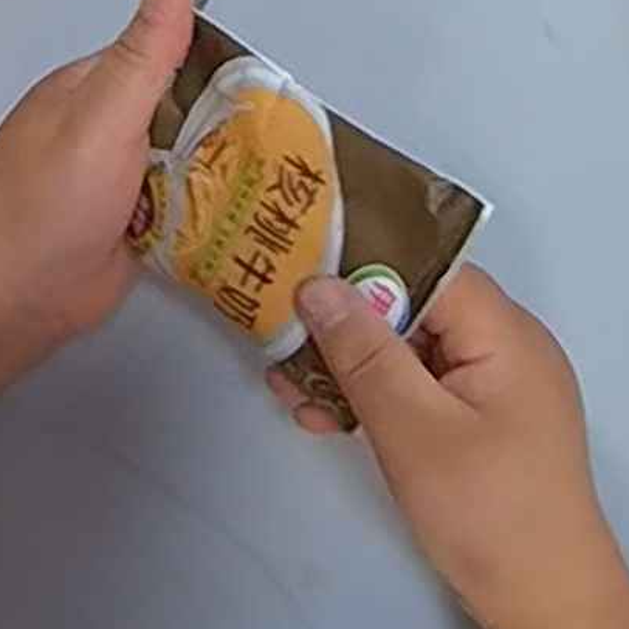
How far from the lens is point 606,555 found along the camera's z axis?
32.3cm

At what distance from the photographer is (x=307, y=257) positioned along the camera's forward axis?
0.329 m

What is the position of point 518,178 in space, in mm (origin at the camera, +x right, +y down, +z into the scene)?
(91, -61, 465)

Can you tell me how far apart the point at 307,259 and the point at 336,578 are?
0.136 m

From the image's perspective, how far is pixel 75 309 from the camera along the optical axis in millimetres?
366

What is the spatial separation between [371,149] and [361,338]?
5.7 centimetres

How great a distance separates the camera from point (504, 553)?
12.24 inches

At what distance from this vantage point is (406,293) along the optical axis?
12.87 inches

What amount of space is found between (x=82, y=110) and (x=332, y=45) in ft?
0.613

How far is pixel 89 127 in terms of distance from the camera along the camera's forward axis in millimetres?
332

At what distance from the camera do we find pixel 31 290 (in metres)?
0.346

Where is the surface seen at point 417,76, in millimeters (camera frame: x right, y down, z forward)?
(48, -112, 481)

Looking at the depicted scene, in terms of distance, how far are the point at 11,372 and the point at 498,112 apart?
245 millimetres

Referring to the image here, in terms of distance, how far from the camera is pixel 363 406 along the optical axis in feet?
1.046

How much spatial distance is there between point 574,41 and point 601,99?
0.110 feet

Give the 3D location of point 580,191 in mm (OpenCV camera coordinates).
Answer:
(117, -55, 462)

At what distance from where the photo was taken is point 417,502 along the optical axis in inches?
12.53
